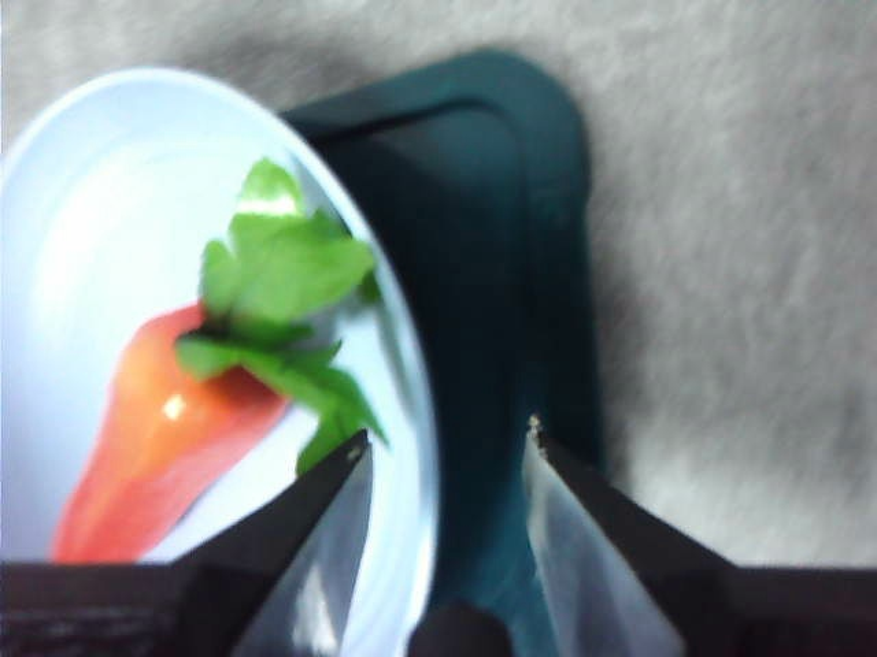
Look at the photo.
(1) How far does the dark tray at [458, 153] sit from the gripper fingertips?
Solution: About 77 millimetres from the dark tray.
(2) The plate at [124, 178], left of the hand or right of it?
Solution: Going by the photo, left.
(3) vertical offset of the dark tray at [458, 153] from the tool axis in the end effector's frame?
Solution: The gripper should go 57 millimetres up.
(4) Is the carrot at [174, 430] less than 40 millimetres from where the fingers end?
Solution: no
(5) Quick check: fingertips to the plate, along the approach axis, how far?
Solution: 93 millimetres in the pointing direction.
